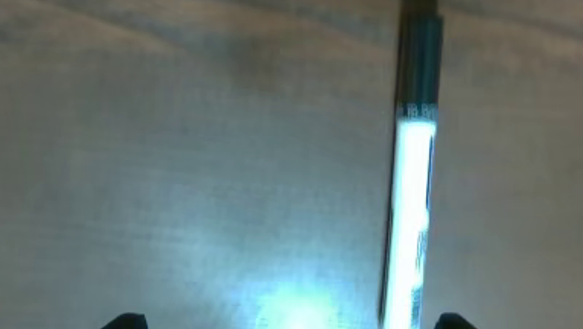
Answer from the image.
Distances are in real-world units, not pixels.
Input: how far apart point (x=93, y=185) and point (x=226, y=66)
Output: ~7.4 centimeters.
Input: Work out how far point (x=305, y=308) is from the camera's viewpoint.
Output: ~21.4 centimeters.
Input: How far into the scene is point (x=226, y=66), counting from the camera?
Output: ~19.2 centimeters.
